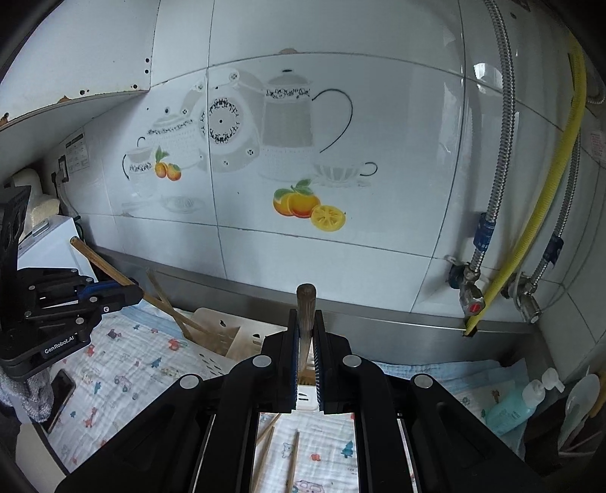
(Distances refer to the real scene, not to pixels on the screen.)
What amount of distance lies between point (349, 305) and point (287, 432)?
228 millimetres

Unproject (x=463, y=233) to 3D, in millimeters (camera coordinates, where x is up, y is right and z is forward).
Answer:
(34, 219, 262)

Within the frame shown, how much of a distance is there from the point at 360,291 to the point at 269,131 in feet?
0.869

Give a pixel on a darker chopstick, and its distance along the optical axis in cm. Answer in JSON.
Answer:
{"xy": [306, 311], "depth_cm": 10.5}

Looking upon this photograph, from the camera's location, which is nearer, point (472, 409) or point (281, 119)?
point (281, 119)

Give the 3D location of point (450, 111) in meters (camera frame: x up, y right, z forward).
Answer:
(0.170, 0.172, 0.189)

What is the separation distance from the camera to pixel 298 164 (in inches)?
10.85

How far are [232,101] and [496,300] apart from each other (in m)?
0.506

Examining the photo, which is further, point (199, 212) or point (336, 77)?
point (199, 212)

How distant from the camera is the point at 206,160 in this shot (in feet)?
0.982

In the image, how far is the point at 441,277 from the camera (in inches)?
12.01

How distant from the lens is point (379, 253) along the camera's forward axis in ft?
1.028

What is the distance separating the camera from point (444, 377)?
34.5 cm

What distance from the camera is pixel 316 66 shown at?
0.203 m

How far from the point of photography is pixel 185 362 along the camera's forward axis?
1.217 ft

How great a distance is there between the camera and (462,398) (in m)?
0.297

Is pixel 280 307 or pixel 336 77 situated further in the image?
pixel 280 307

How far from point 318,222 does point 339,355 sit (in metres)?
0.244
